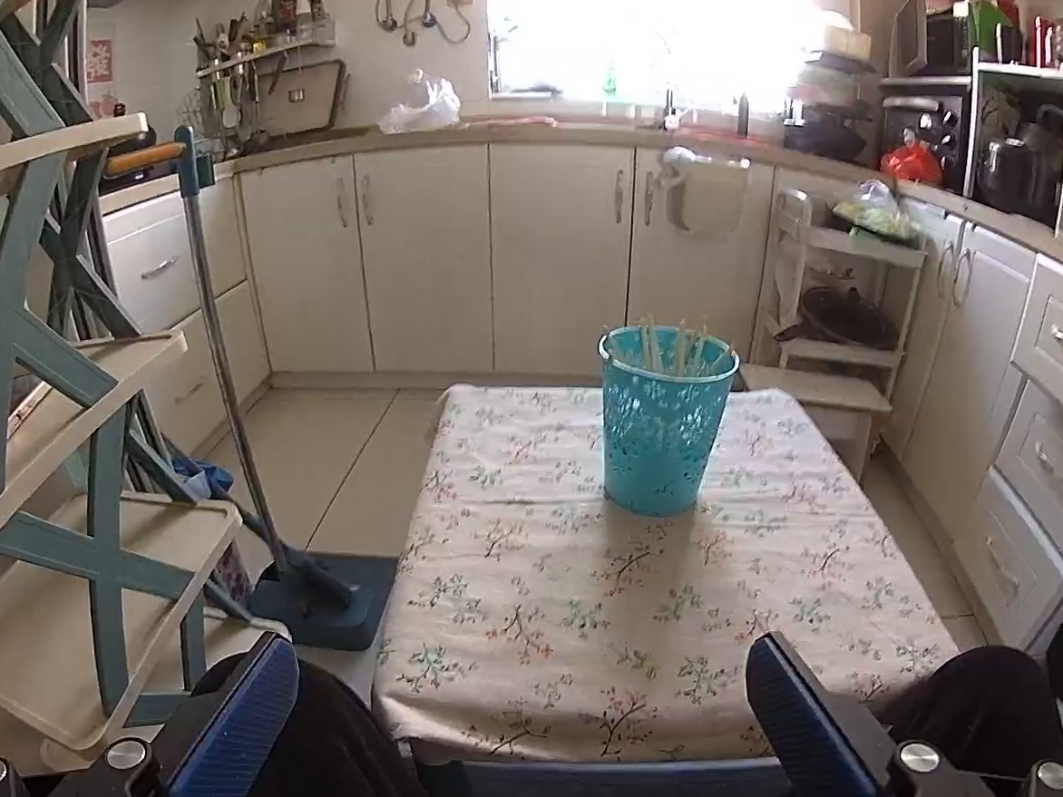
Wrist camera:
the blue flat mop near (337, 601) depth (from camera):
36.6 in.
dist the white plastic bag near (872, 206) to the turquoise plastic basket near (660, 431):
42.7 in.
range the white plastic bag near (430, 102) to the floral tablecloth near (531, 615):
59.3 in.
